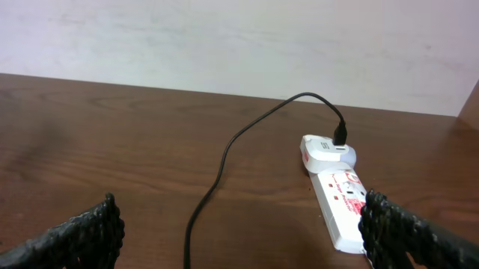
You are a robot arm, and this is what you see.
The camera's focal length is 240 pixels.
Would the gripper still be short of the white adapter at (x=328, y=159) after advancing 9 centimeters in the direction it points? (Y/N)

Y

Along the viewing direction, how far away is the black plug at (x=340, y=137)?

34.3 centimeters

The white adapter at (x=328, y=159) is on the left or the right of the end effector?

right

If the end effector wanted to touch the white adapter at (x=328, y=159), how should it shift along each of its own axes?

right: 12.3 centimeters, down: 9.9 centimeters and forward: 21.6 centimeters

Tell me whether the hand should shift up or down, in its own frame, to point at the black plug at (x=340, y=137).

down

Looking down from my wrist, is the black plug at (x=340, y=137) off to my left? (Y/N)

N

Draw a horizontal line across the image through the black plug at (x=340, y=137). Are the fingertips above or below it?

below

